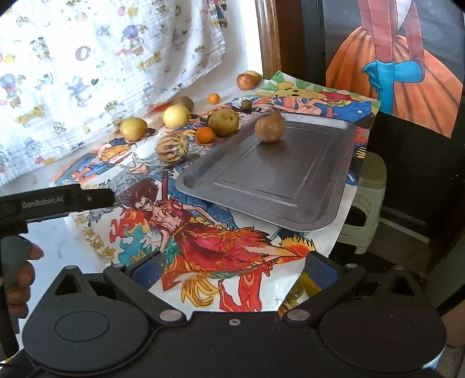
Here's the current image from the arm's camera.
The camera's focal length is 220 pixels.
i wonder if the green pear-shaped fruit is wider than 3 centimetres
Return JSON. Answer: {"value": true}
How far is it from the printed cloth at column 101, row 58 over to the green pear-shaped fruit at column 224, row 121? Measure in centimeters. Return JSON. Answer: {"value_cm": 31.7}
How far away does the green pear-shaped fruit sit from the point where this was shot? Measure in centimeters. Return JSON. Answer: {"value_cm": 35.6}
